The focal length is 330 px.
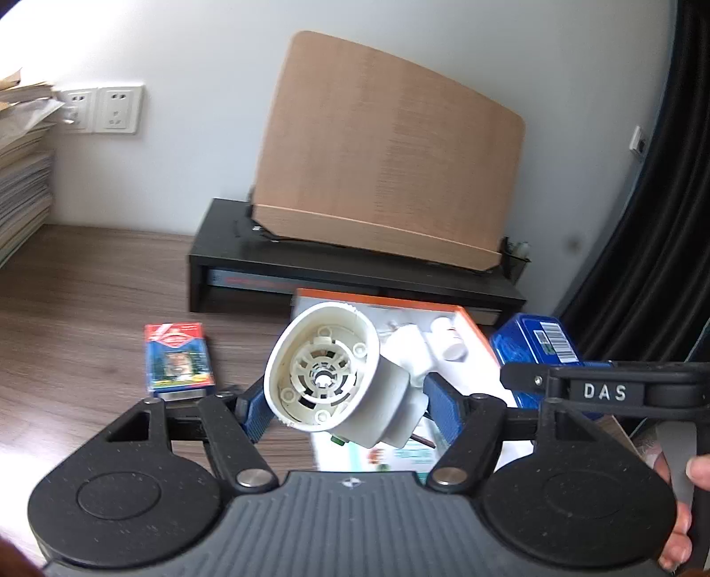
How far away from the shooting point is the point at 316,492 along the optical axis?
0.056 meters

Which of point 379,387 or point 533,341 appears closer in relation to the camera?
point 379,387

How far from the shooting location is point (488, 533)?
43 millimetres

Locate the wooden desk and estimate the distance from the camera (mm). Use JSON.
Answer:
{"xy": [89, 275], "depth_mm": 343}

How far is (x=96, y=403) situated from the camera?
0.715 feet

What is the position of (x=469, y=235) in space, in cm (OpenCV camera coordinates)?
(17.9, -10.4, 48.2)

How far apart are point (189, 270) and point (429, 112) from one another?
1.214ft

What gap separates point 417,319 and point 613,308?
0.643 meters

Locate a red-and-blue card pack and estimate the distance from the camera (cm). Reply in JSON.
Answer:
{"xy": [178, 357], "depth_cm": 27.5}

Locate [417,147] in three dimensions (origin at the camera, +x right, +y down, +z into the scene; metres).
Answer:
(0.086, -0.211, 0.411)

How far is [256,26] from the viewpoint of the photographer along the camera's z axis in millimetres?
351

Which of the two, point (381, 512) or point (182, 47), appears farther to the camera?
point (182, 47)

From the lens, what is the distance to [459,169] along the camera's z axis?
0.438 m

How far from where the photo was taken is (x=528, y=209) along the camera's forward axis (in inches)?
25.48

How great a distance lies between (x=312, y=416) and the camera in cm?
12.0

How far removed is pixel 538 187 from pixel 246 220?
1.990 ft

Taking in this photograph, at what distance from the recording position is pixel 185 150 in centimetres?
43.5

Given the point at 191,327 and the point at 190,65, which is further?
the point at 190,65

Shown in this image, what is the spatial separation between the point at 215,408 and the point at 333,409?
0.150ft
